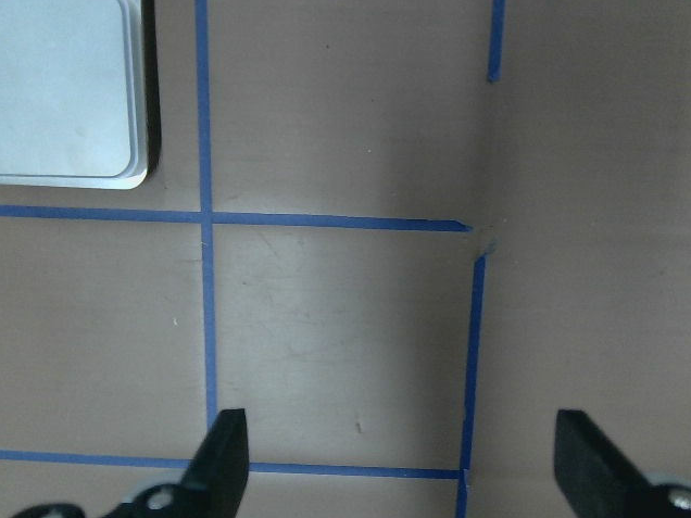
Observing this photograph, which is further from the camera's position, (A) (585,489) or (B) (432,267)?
(B) (432,267)

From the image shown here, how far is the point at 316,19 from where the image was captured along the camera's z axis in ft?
1.298

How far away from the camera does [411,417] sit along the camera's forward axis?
0.467m

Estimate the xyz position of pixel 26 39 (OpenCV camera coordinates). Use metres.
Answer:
(-0.247, -0.171, 0.396)

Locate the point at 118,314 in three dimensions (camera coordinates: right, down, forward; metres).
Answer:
(-0.196, 0.048, 0.444)

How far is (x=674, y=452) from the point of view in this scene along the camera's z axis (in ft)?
1.564

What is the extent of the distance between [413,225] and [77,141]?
0.282 meters

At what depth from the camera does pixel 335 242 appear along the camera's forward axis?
1.420 ft

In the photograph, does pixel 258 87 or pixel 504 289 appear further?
pixel 504 289

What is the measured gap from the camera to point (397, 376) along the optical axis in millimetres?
459

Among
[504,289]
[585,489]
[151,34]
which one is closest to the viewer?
[585,489]

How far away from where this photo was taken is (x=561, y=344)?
0.455 metres

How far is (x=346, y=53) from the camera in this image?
0.401 meters

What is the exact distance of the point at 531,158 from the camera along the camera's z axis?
1.382ft

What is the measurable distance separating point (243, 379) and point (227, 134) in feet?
0.703

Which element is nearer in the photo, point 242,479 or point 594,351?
point 242,479

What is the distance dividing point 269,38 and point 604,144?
0.940 feet

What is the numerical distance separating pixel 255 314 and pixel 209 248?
70mm

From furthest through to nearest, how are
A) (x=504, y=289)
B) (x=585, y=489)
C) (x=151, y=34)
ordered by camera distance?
(x=504, y=289) > (x=151, y=34) > (x=585, y=489)

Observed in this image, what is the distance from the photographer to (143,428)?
0.467 m

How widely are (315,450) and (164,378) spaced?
15.2 centimetres

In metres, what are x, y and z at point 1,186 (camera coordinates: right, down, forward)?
(-0.282, -0.060, 0.420)

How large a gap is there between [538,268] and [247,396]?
0.283 metres
